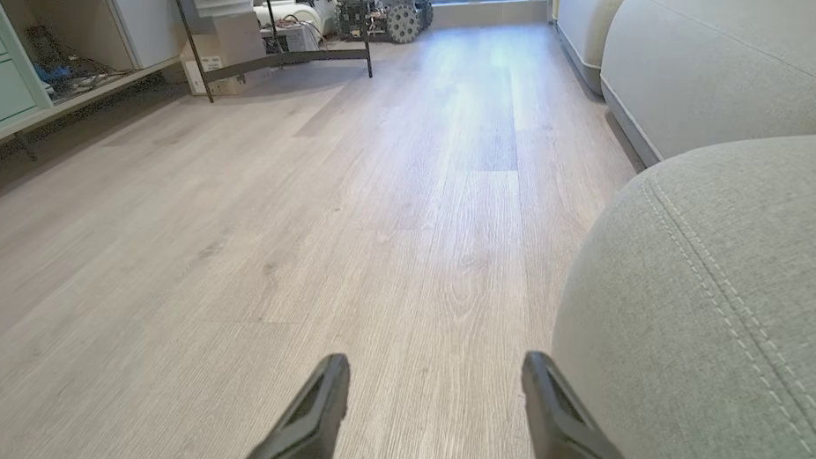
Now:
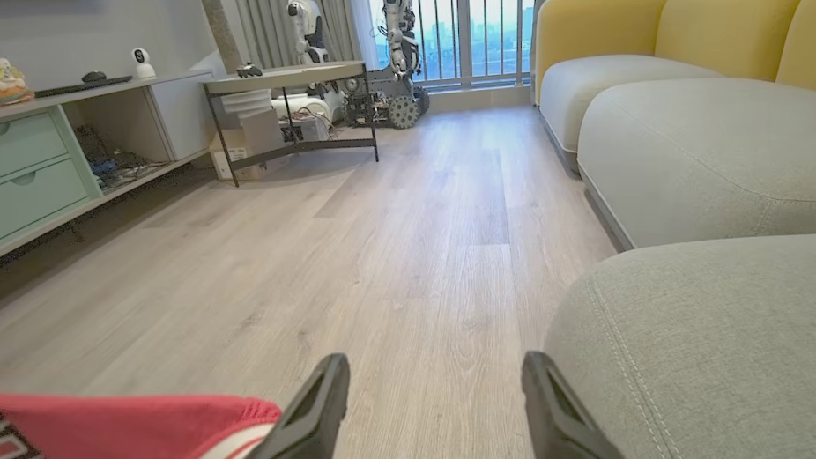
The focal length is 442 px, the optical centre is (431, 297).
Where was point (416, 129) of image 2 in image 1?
[416, 44]
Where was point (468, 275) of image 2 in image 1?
[467, 204]
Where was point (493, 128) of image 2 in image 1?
[504, 44]
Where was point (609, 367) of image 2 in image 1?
[701, 322]
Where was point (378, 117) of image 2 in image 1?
[374, 30]
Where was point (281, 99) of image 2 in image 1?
[264, 5]
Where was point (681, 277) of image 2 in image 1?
[810, 177]
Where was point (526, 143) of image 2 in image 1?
[540, 61]
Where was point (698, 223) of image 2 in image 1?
[774, 131]
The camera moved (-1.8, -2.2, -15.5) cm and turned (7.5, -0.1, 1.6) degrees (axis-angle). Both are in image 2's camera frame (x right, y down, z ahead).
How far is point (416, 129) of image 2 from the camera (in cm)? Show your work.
Same point in image 1: (416, 44)
Lens distortion: small
Corrected for the turn = (416, 44) rotated by (-7.5, 0.1, -1.6) degrees = (412, 116)
Shift in y = 116 − 129 = -13 px
Pixels from centre = 116 − 297 = -181 px
Depth = (focal length × move down − pixels from centre × move ahead) ÷ shift = (442 × (-2.2) − (-181) × (-15.5)) ÷ (-13) = (-972.4 − 2805.5) ÷ (-13) = -3777.9 ÷ (-13) = 290.6 cm
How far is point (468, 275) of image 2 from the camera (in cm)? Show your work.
Same point in image 1: (467, 204)
Lens distortion: small
Corrected for the turn = (467, 204) rotated by (-7.5, 0.1, -1.6) degrees = (465, 262)
Shift in y = 262 − 275 = -13 px
Pixels from centre = 262 − 297 = -35 px
Depth = (focal length × move down − pixels from centre × move ahead) ÷ shift = (442 × (-2.2) − (-35) × (-15.5)) ÷ (-13) = (-972.4 − 542.5) ÷ (-13) = -1514.9 ÷ (-13) = 116.5 cm
